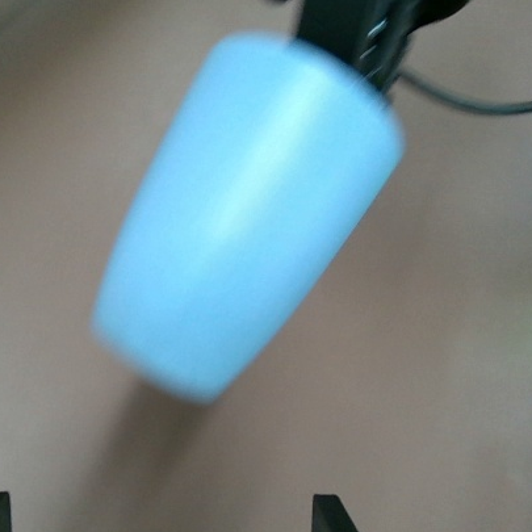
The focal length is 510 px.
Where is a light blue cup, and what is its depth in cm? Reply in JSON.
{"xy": [280, 147], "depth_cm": 19.4}
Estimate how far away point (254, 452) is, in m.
0.53
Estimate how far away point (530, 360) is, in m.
0.68
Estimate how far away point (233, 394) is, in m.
0.54
